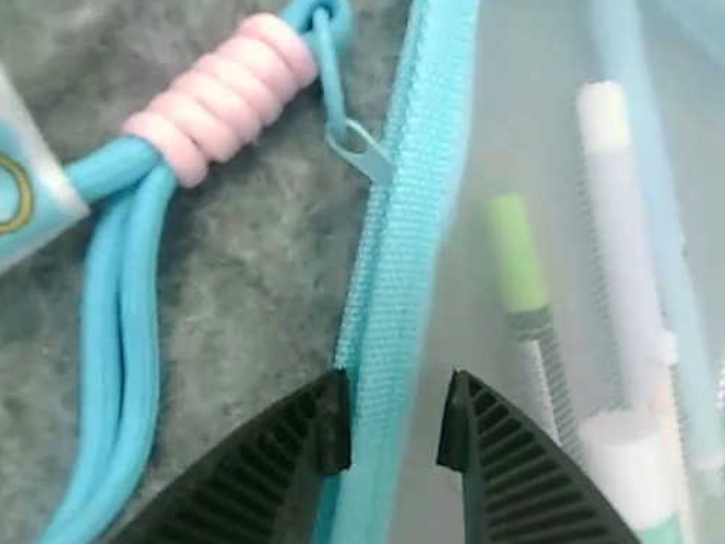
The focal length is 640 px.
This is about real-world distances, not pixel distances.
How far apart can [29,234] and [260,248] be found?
3.8cm

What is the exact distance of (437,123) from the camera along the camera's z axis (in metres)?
0.13

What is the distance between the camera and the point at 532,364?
0.15m

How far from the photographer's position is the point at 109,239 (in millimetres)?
111

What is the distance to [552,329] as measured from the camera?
15.4 centimetres

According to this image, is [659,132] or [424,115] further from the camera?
[659,132]

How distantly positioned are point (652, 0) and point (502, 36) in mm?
54

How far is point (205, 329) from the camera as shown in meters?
0.12

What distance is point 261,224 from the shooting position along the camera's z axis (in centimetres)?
12.6

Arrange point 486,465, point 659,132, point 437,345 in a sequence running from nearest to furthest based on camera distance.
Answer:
point 486,465
point 437,345
point 659,132

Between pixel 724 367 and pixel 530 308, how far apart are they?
74 mm

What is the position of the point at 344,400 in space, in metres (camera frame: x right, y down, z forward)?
(-0.003, 0.024, 0.121)

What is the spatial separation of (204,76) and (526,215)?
0.08m

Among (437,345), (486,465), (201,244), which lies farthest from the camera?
(437,345)

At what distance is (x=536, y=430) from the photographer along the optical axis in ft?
0.35

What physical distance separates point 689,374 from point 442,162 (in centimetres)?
10.3

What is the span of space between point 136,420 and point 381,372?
0.04 m

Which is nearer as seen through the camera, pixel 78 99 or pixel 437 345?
pixel 78 99

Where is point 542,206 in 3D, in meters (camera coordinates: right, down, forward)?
(0.043, -0.016, 0.152)

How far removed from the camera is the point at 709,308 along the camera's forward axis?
17.9cm

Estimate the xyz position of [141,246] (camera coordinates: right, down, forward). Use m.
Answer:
(-0.037, -0.004, 0.112)

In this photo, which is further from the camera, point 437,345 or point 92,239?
point 437,345

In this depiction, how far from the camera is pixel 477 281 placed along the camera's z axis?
0.14 metres
